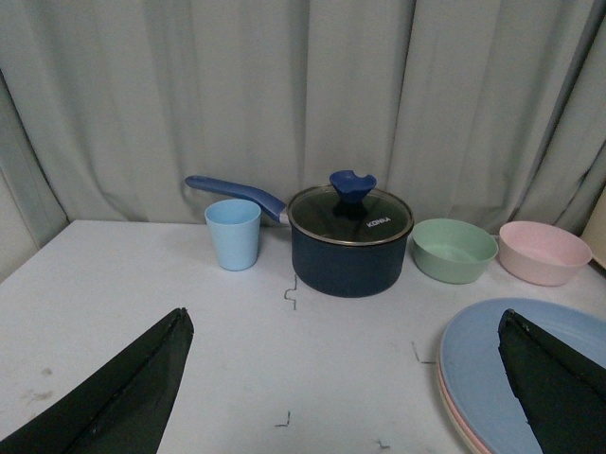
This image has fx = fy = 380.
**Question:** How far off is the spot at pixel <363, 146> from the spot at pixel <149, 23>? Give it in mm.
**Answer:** 320 millimeters

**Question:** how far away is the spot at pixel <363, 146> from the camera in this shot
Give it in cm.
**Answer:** 55.0 centimeters

